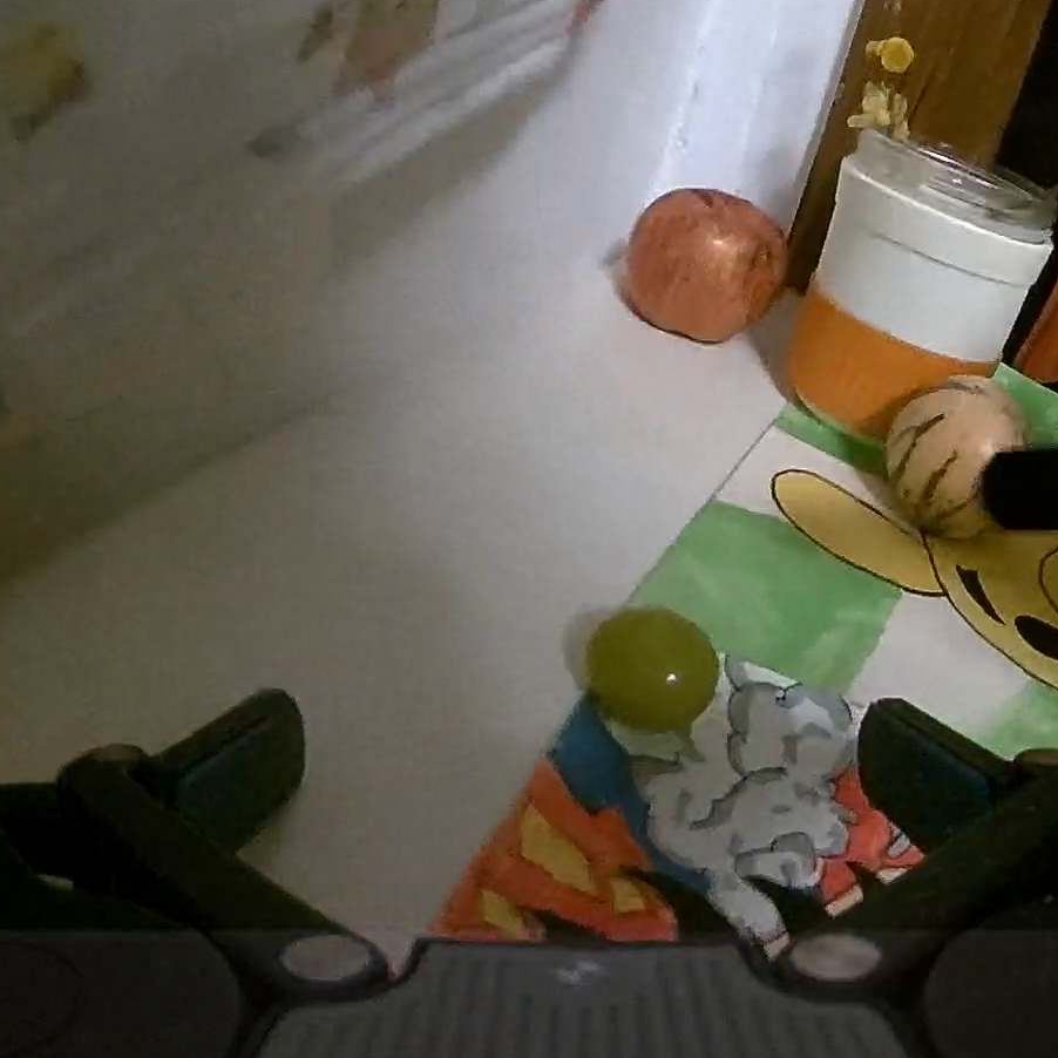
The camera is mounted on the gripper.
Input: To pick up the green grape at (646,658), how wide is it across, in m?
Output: 0.027 meters
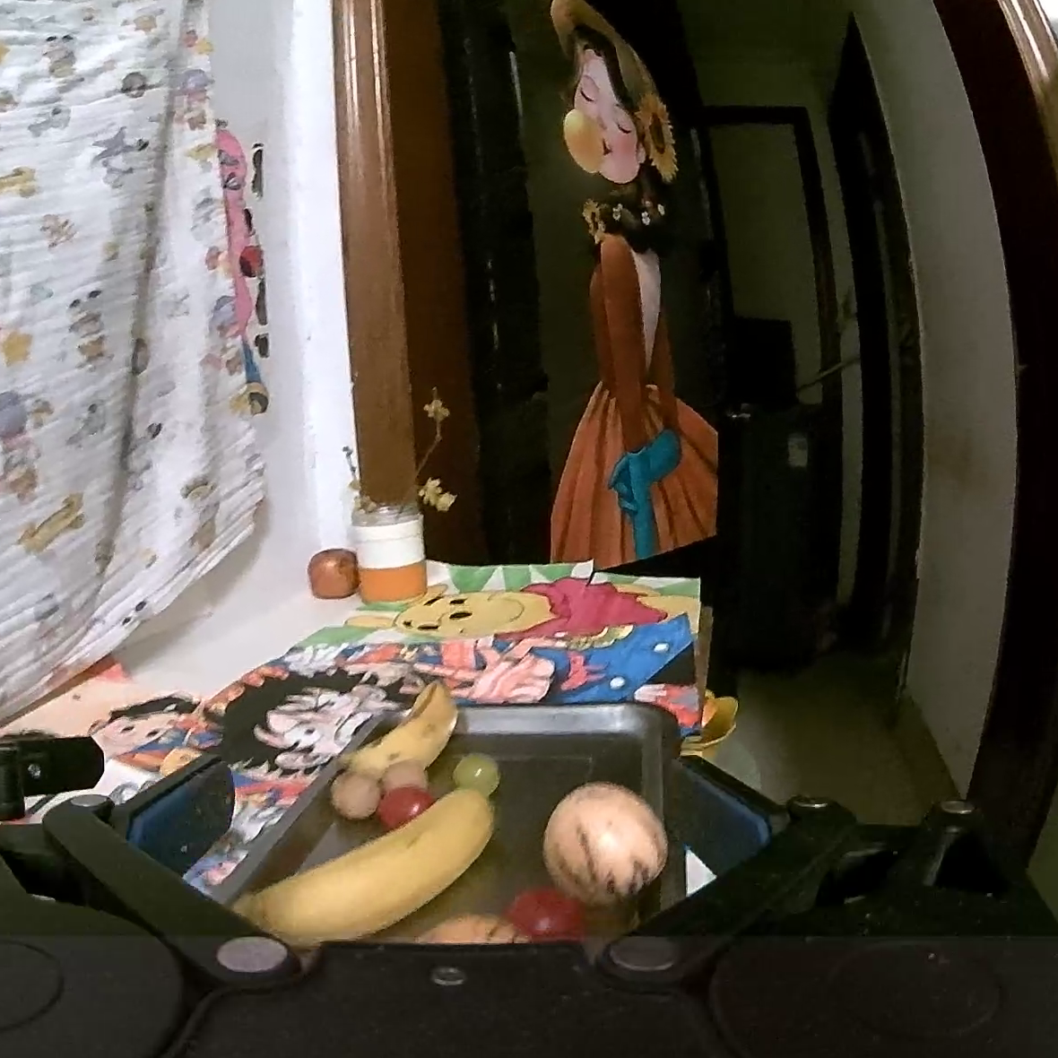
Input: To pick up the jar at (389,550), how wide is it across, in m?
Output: 0.076 meters
